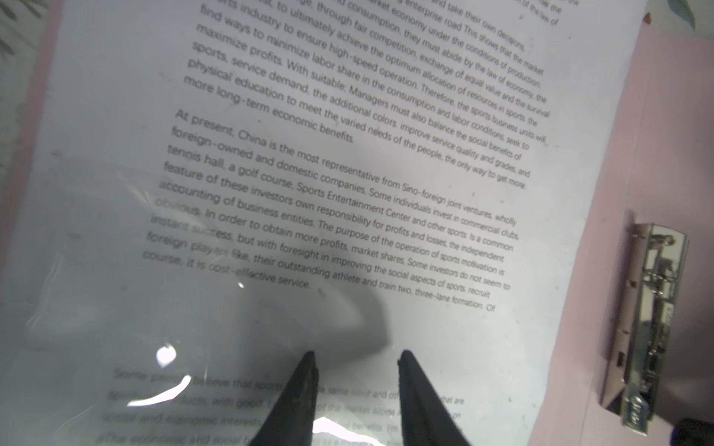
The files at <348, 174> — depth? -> 4 in
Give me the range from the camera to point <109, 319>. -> 3 in
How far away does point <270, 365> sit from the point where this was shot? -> 4 in
